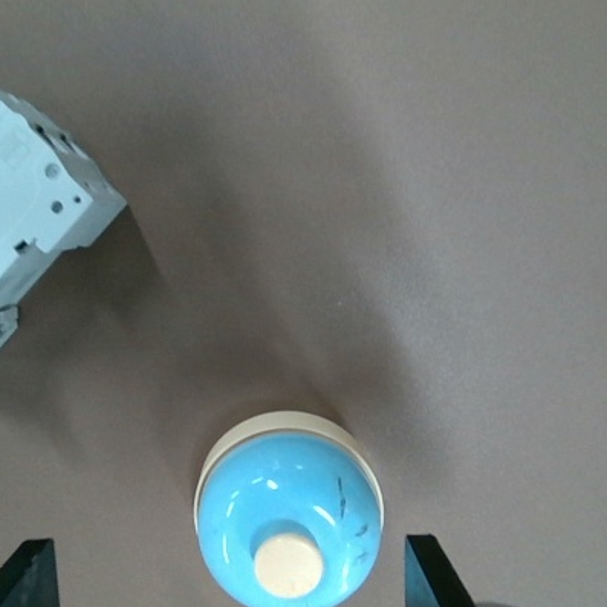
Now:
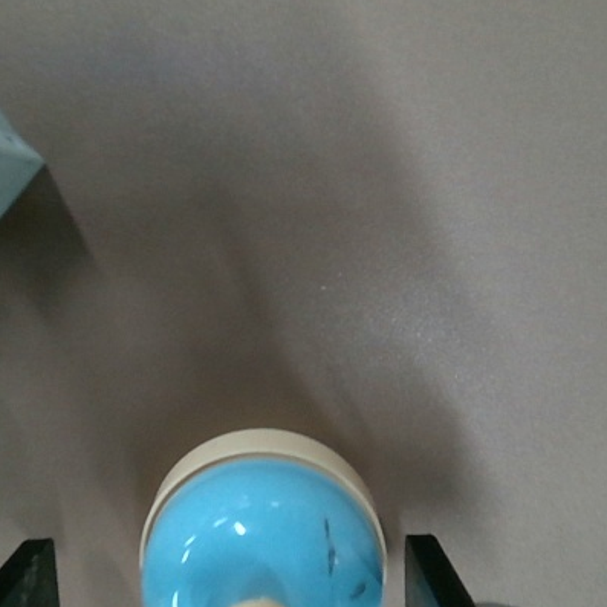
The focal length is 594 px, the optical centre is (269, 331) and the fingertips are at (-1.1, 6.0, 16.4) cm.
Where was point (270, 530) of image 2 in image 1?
[296, 485]
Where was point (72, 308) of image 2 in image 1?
[142, 312]
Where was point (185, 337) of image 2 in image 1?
[229, 336]
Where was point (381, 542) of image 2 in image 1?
[379, 495]
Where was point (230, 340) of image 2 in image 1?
[263, 340]
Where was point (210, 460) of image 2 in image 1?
[249, 434]
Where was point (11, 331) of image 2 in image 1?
[95, 329]
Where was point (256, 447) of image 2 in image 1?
[284, 424]
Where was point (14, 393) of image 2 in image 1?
[96, 378]
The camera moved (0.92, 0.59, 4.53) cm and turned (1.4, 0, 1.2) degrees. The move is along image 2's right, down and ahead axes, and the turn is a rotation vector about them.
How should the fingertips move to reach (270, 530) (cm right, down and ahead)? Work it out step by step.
Match in image 1: (296, 485)
Lens distortion: small
Corrected for the turn = (296, 485) rotated by (-1.4, 0, -1.2) degrees = (300, 500)
Parallax in x = 300 - 270 = 30 px
Pixels from centre = 300 - 269 = 31 px
Depth = (focal length * move right - pixels from centre * move ahead) / parallax = (594 * 0.92 - 31 * 4.53) / 30 = (546.48 - 140.43) / 30 = 406.05 / 30 = 13.5 cm
Right of the camera = (x - centre x) * depth / focal length = (270 - 269) * 13.5 / 594 = 0.0 cm
Down from the camera = (y - centre y) * depth / focal length = (530 - 331) * 13.5 / 594 = 4.5 cm
From the fingertips = (right, down, depth) - fingertips = (0.0, 4.5, 13.5) - (-1.1, 6.0, 16.4) = (1.1, -1.5, -2.9) cm
Between the fingers? maybe
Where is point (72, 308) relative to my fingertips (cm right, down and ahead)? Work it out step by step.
Match in image 1: (142, 312)
Lens distortion: small
Corrected for the turn = (142, 312) rotated by (-1.4, 0, -1.2) degrees = (142, 329)
Parallax in x = 142 - 72 = 70 px
Pixels from centre = 142 - 269 = -127 px
Depth = (focal length * move right - pixels from centre * move ahead) / parallax = (594 * 0.92 - (-127) * 4.53) / 70 = (546.48 - (-575.31)) / 70 = 1121.79 / 70 = 16.0 cm
Right of the camera = (x - centre x) * depth / focal length = (72 - 269) * 16.0 / 594 = -5.3 cm
Down from the camera = (y - centre y) * depth / focal length = (308 - 331) * 16.0 / 594 = -0.6 cm
From the fingertips = (right, down, depth) - fingertips = (-5.3, -0.6, 16.0) - (-1.1, 6.0, 16.4) = (-4.2, -6.6, -0.4) cm
Between the fingers? no
